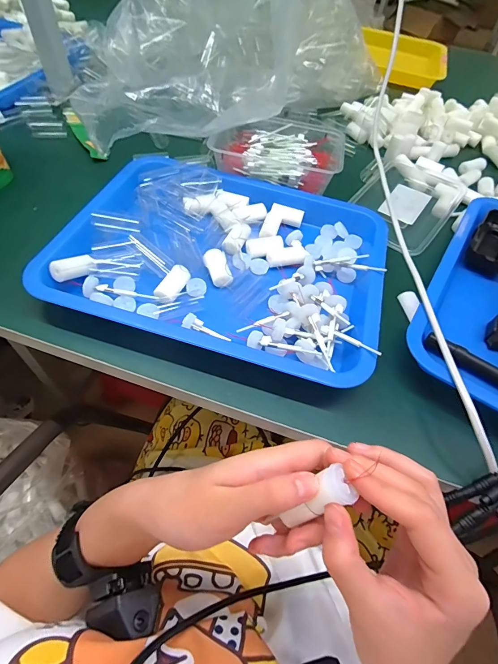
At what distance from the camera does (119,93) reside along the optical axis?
1.399 ft

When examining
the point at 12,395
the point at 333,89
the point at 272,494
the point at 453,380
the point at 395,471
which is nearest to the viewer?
the point at 272,494

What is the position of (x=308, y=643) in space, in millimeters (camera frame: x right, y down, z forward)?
(51, 267, 304)

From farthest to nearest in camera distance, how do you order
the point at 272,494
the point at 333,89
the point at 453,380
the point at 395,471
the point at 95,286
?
the point at 333,89
the point at 95,286
the point at 453,380
the point at 395,471
the point at 272,494

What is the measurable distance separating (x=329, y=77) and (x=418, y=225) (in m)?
0.31

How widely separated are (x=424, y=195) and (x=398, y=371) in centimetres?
28.5

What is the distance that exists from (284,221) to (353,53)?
39.6 centimetres

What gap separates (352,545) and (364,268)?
0.888 feet

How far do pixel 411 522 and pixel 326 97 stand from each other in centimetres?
66.9

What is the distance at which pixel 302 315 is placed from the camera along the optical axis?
332mm

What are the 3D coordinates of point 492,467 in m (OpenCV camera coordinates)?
(0.183, 0.102, 0.267)

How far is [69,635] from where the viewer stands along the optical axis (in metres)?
0.22

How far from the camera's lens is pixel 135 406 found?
3.268 ft

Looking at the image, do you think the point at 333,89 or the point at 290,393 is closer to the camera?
the point at 290,393

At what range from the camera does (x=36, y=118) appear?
0.55 meters

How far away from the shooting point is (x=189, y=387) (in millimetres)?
313

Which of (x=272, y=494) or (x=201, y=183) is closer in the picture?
(x=272, y=494)

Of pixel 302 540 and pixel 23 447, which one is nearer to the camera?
pixel 302 540

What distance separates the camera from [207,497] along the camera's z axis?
20.0cm

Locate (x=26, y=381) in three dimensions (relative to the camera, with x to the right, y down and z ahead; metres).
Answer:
(-0.716, 0.161, 1.140)

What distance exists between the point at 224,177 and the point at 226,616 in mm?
453

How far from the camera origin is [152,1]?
1.882 feet

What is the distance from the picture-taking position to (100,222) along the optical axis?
0.38m
